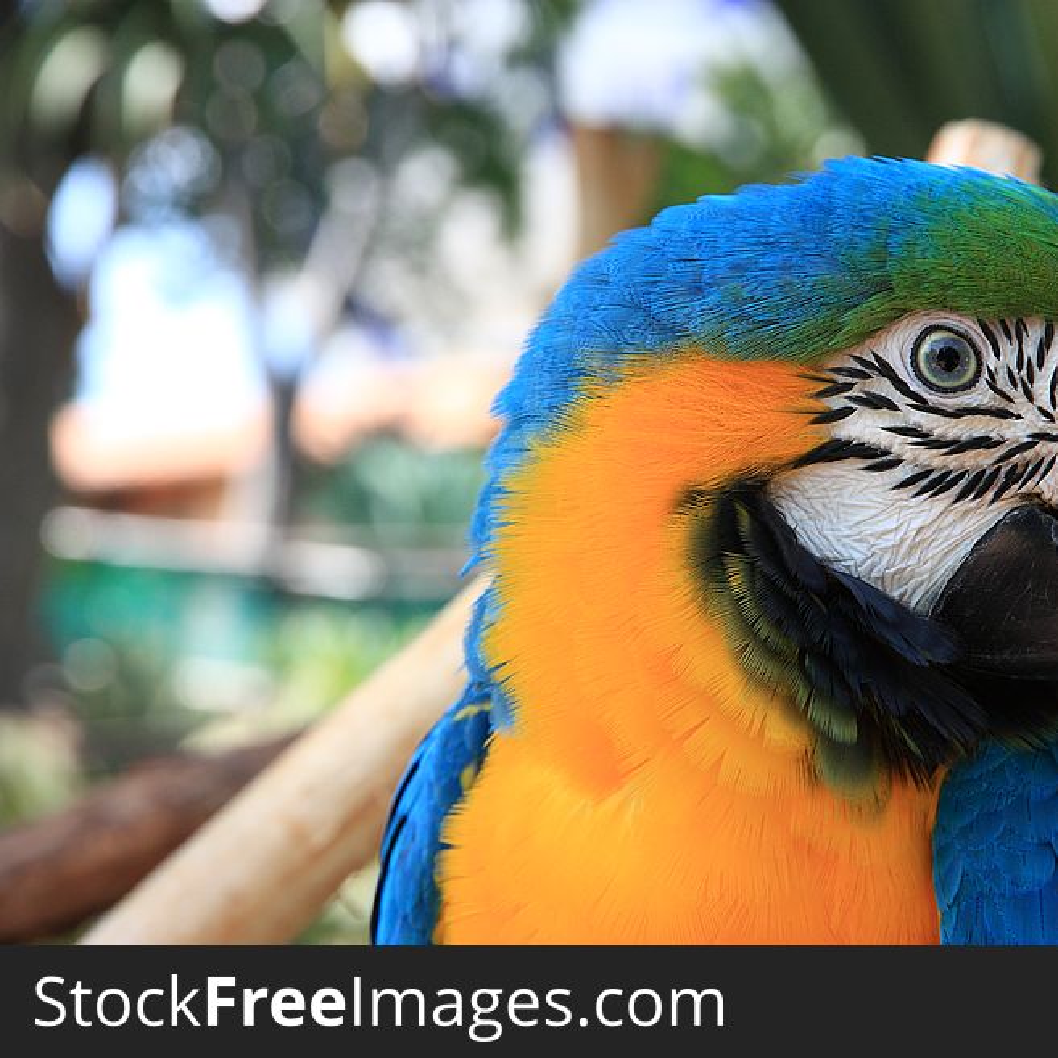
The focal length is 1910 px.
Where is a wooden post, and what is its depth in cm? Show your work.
Location: (342, 773)
Endpoints: (84, 941), (1005, 129)
Apparent size = √((1005 - 84)² + (941 - 129)²) = 1228 px
Real size ≈ 27.7 cm
Depth = focal length · real size / apparent size = 1910 · 27.7 / 1228 = 43.1 cm
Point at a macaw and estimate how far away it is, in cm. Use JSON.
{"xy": [855, 590], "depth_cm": 33.3}
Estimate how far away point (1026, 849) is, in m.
0.354
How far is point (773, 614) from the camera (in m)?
0.332
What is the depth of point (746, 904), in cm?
33.9
